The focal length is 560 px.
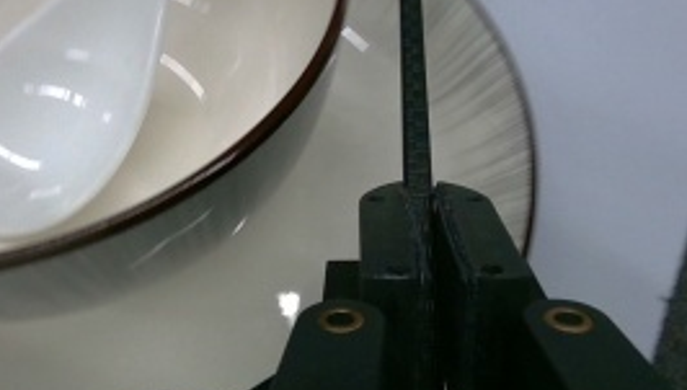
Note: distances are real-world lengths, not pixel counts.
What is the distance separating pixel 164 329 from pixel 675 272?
0.14 meters

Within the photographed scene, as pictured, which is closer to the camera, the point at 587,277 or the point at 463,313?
the point at 463,313

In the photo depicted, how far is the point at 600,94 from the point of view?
18.0 cm

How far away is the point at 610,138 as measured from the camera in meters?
0.17

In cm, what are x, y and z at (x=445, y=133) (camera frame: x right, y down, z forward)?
(2.9, -1.8, 15.8)

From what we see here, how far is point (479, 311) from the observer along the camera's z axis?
0.244ft

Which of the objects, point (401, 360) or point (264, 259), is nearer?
point (401, 360)

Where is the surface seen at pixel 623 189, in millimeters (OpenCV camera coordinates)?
(84, -2, 164)

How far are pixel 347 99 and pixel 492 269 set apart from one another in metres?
0.10

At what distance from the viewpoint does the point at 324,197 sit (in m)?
0.15

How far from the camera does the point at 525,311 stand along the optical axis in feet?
0.23

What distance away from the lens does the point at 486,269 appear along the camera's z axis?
77 millimetres

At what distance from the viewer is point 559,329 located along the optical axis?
0.07 metres

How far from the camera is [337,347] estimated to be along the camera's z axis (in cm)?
6.5

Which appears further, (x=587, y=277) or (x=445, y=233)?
(x=587, y=277)

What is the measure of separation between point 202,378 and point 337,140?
0.234 ft
